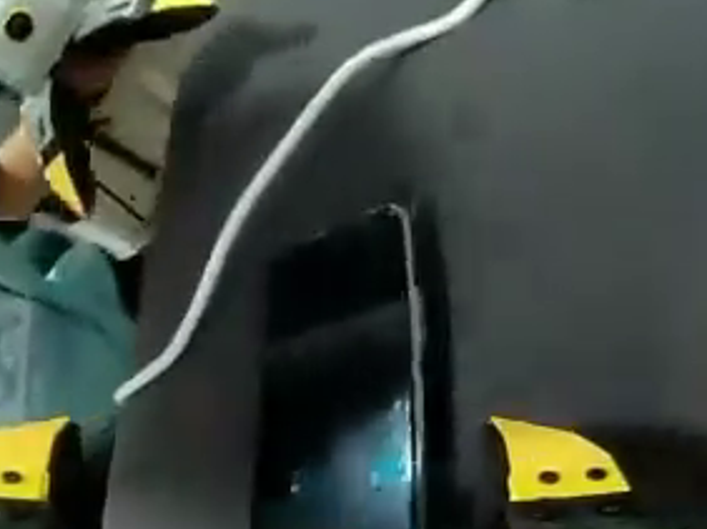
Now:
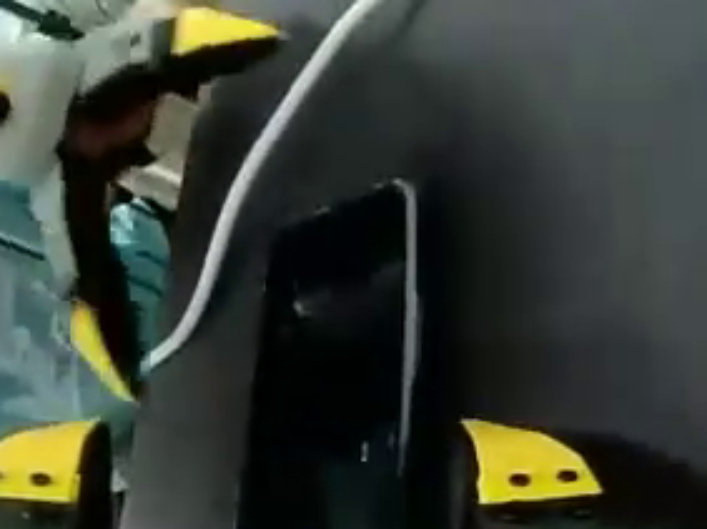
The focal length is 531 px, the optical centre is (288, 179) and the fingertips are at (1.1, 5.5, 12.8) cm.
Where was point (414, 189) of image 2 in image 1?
[408, 212]
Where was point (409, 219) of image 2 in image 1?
[406, 235]
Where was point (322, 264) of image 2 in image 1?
[327, 274]
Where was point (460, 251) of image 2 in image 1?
[447, 261]
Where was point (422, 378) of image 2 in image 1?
[425, 363]
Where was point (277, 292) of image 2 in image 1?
[286, 296]
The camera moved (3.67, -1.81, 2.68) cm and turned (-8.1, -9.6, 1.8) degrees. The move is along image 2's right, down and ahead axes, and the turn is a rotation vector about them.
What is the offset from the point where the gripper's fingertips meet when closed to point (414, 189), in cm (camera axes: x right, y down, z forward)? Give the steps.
In image 1: (408, 212)
Lens distortion: small
With the camera's turn undone = (408, 212) rotated by (8.1, 9.6, -1.8) degrees = (506, 131)
Shift in x = 506 - 414 = 92 px
Pixels from centre = 506 - 288 = 218 px
Depth = (focal length * move right - pixels from centre * move ahead) / shift = (531 * 3.67 - 218 * 2.68) / 92 = (1948.77 - 584.24) / 92 = 1364.53 / 92 = 14.8 cm
Right of the camera = (x - centre x) * depth / focal length = (414 - 288) * 14.8 / 531 = 3.5 cm
Down from the camera = (y - centre y) * depth / focal length = (189 - 179) * 14.8 / 531 = 0.3 cm
From the fingertips = (right, down, depth) - fingertips = (3.5, 0.3, 14.8) - (1.1, 5.5, 12.8) = (2.4, -5.2, 2.0) cm
Would the fingertips close on that exact spot? no
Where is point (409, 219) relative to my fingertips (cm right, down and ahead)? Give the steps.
In image 1: (406, 235)
Lens distortion: small
With the camera's turn undone = (406, 235) rotated by (8.1, 9.6, -1.8) degrees = (504, 155)
Shift in x = 504 - 409 = 95 px
Pixels from centre = 504 - 288 = 216 px
Depth = (focal length * move right - pixels from centre * move ahead) / shift = (531 * 3.67 - 216 * 2.68) / 95 = (1948.77 - 578.88) / 95 = 1369.89 / 95 = 14.4 cm
Right of the camera = (x - centre x) * depth / focal length = (409 - 288) * 14.4 / 531 = 3.3 cm
Down from the camera = (y - centre y) * depth / focal length = (219 - 179) * 14.4 / 531 = 1.1 cm
From the fingertips = (right, down, depth) - fingertips = (3.3, 1.1, 14.4) - (1.1, 5.5, 12.8) = (2.2, -4.4, 1.6) cm
Would the fingertips close on that exact spot? no
